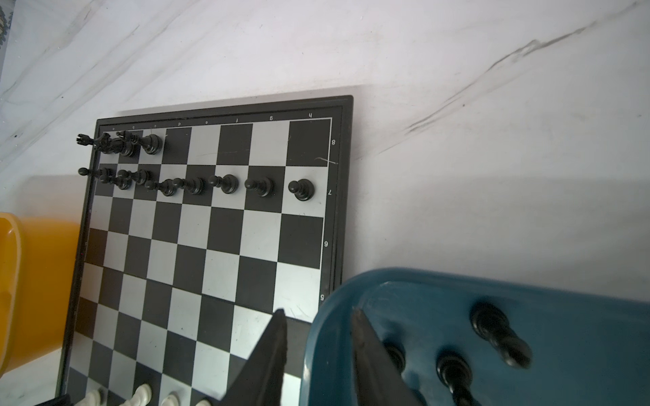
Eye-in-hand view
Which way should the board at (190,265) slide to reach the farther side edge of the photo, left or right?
right
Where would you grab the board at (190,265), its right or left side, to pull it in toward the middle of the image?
right
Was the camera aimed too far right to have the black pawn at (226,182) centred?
yes
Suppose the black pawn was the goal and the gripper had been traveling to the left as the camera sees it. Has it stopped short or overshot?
stopped short
